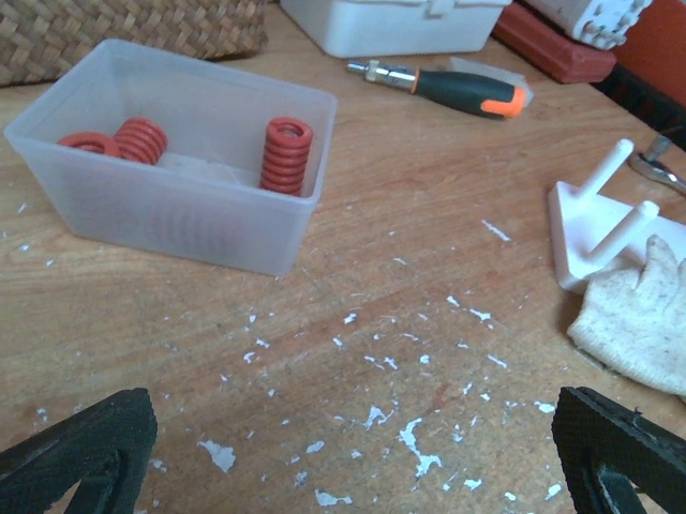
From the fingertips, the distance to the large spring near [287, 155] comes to 0.198 m.
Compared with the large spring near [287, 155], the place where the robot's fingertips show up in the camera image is lower.
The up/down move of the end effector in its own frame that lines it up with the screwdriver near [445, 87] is 0.050 m up.
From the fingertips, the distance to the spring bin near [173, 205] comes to 0.156 m.
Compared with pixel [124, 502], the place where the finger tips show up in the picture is higher.
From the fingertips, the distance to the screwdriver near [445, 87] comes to 0.390 m.
